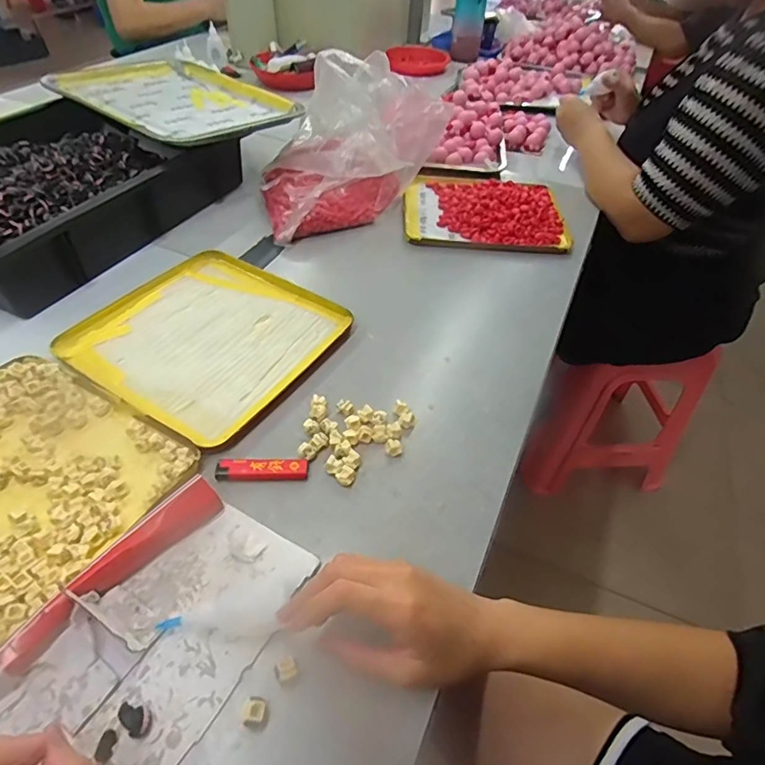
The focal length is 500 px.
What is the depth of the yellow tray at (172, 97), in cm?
79.9
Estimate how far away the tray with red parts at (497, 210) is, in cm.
77.7
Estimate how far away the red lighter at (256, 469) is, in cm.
43.7
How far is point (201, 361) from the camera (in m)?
0.560
